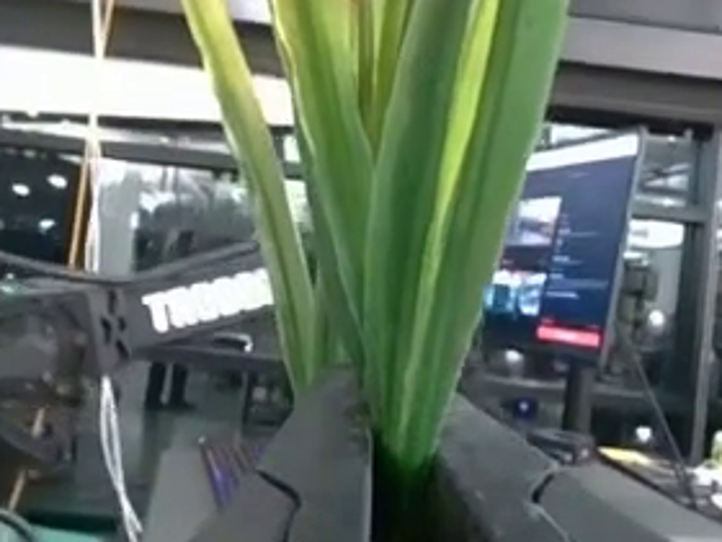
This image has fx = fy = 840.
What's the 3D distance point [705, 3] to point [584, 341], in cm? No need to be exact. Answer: 300 centimeters
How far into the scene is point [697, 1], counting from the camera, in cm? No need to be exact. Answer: 360 centimeters
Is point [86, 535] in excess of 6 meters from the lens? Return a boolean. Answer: false
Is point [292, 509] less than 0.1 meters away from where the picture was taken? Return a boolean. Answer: true
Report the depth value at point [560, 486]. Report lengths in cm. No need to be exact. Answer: 7 centimeters
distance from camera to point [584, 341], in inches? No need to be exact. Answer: 44 inches
